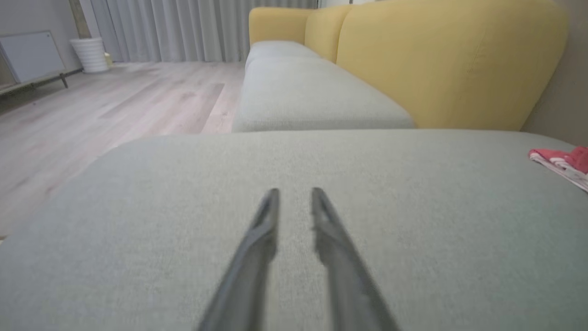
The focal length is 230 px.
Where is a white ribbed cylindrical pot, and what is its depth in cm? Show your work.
Position in the image: (88, 47)
Edges: (78, 57), (104, 51)
Span in the image = √((104 − 78)² + (57 − 51)²) = 27 px
Physical span ≈ 27.8 cm
Depth = focal length × physical span / span in the image = 230 × 27.8 / 27 = 236.8 cm
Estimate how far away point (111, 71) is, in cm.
263.8
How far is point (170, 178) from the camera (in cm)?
31.8
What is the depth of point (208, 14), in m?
3.040
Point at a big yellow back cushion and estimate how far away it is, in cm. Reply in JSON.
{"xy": [460, 56], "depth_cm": 57.3}
